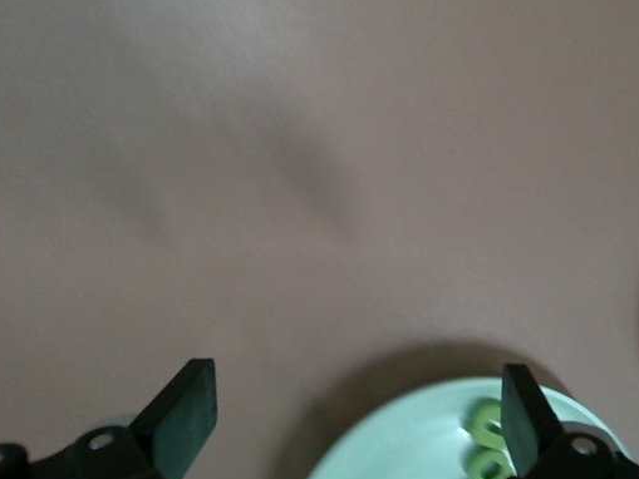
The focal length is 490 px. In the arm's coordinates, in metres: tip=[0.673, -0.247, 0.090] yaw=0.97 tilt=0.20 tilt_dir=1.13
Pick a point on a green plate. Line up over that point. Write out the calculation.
Green plate: pixel (407, 450)
Going straight down, the gripper lands at: (336, 310)
Offset right in the picture ≈ 0.036 m
Offset up in the picture ≈ -0.079 m
Picture right, in the arm's axes = (cos(yaw), sin(yaw)) = (cos(0.97), sin(0.97)) = (0.565, 0.825)
Picture up, in the arm's axes = (-sin(yaw), cos(yaw)) = (-0.825, 0.565)
Move = offset right × picture right + offset up × picture up = 0.036 × (0.565, 0.825) + (-0.079) × (-0.825, 0.565) = (0.086, -0.015) m
New position = tip + move = (0.673, -0.247) + (0.086, -0.015) = (0.759, -0.262) m
Length of the move = √(0.086² + (-0.015)²) = 0.087 m
Lined up to begin with (within 0.02 m)? 0.087 ≥ 0.02, so no
